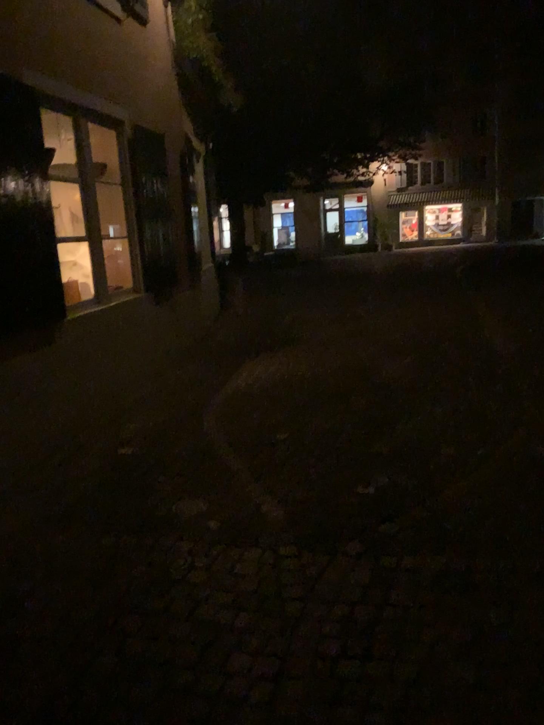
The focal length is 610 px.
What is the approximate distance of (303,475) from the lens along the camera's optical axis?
345 cm

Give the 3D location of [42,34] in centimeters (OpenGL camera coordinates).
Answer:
(-146, 205, -388)

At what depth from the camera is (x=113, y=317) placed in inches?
191

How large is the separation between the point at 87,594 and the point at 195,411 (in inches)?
89.0

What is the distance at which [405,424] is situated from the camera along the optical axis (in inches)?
161

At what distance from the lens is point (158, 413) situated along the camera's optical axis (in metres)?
4.57

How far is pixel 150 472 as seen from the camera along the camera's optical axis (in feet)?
11.7

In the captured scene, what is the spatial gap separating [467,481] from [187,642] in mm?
1727

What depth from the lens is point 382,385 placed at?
4957 mm

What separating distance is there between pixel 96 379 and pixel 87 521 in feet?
5.55

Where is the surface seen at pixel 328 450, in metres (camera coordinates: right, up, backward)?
(0.36, -0.60, -3.78)

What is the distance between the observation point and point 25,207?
141 inches

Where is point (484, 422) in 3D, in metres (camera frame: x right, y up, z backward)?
(1.42, -0.45, -4.03)

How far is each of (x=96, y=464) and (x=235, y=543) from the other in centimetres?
131

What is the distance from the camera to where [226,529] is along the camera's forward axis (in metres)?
2.91

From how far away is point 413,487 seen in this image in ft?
10.5
